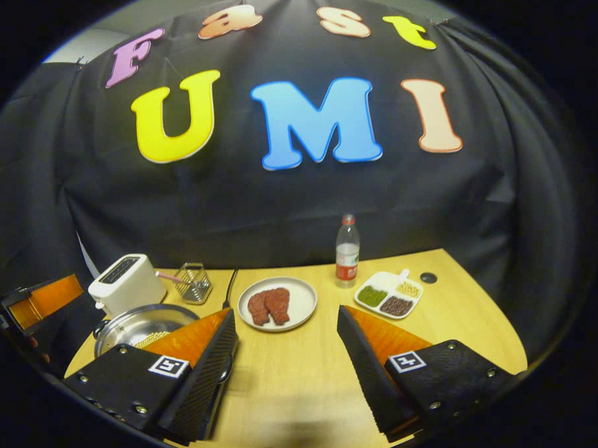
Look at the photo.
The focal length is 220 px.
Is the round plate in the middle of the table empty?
No, there are reddish-brown pieces of food on it.

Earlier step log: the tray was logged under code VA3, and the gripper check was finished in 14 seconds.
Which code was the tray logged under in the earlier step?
Code VA3

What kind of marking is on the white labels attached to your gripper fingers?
They have black-and-white square fiducial-style markers on them.

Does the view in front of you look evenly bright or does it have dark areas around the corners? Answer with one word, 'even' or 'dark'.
Dark

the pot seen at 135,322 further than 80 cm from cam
no

